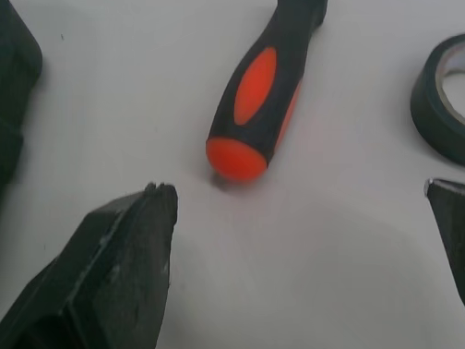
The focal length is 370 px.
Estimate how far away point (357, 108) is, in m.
0.149
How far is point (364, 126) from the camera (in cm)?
14.5
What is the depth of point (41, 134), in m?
0.148
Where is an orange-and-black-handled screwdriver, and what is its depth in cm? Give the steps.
Position in the image: (264, 85)
Endpoints: (248, 51), (302, 73)
Size in pixels = sqrt((302 - 248)^2 + (73 - 51)^2) = 58 px
True size: about 2.2 cm
Depth = focal length * true size / size in pixels = 370 * 2.2 / 58 = 14.0 cm
